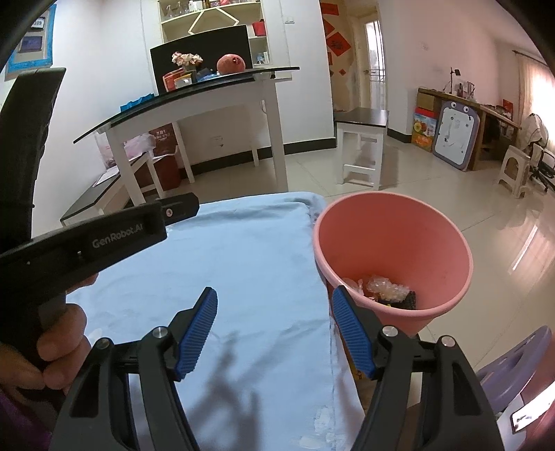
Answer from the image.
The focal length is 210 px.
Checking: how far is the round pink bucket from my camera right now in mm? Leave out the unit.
269
